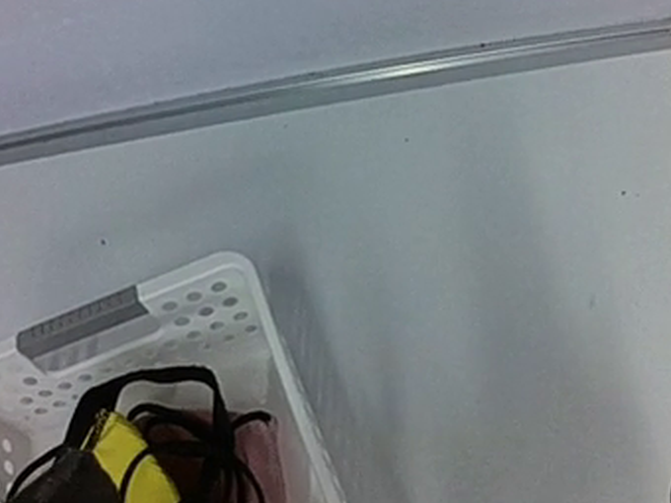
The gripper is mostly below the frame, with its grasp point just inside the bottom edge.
The white basket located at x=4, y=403 sits thirty-six centimetres from the gripper's fingertips.
